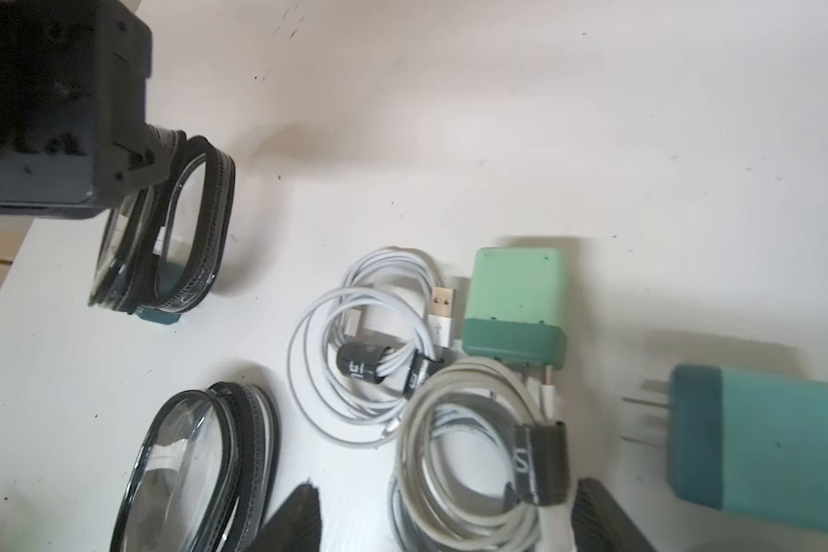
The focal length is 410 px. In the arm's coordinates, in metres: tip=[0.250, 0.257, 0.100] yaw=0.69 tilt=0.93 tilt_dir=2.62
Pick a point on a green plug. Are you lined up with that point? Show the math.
Green plug: pixel (518, 300)
Going straight down, the gripper lands at: (514, 488)
Gap right in the image ≈ 0.006 m
Gap up in the image ≈ 0.066 m
Image right, in the arm's axes = (cos(yaw), sin(yaw)) = (cos(0.69), sin(0.69)) = (0.771, 0.637)
Image up, in the arm's axes = (-sin(yaw), cos(yaw)) = (-0.637, 0.771)
Move = gap right * image right + gap up * image up = 0.006 * (0.771, 0.637) + 0.066 * (-0.637, 0.771) = (-0.037, 0.055) m
New position = tip + move = (0.250, 0.257) + (-0.037, 0.055) = (0.213, 0.312) m
Length of the move = sqrt((-0.037)^2 + 0.055^2) = 0.066 m
Lined up (within 0.02 m)? 0.066 >= 0.02, so no
